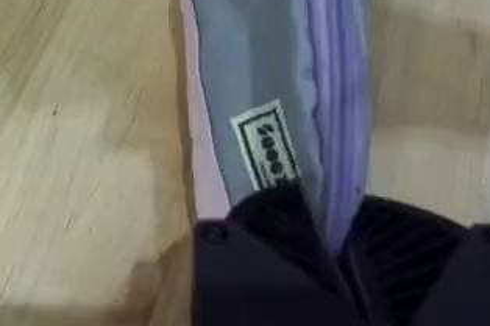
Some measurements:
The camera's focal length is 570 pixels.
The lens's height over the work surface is 244 millimeters.
